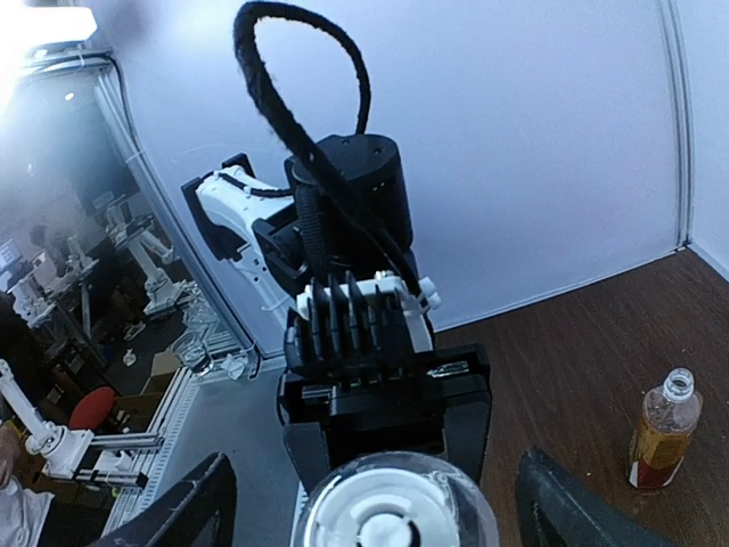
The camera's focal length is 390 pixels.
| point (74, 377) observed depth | 92 in |
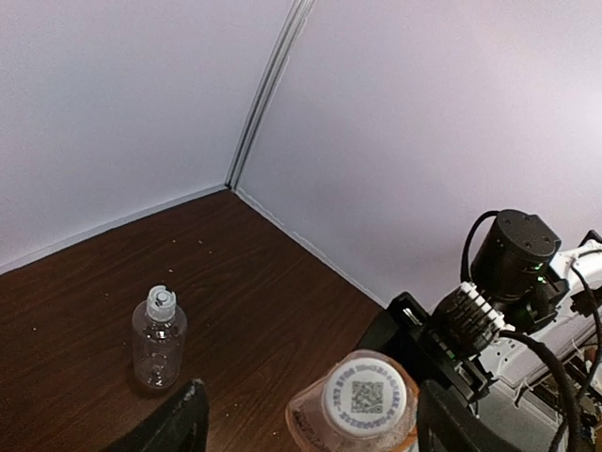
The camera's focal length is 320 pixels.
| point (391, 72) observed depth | 24 in |
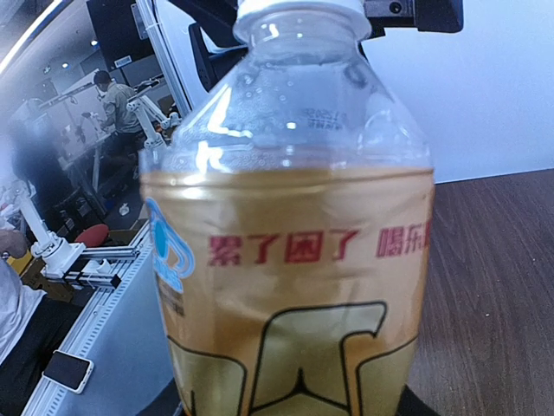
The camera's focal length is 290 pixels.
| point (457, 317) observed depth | 14 in |
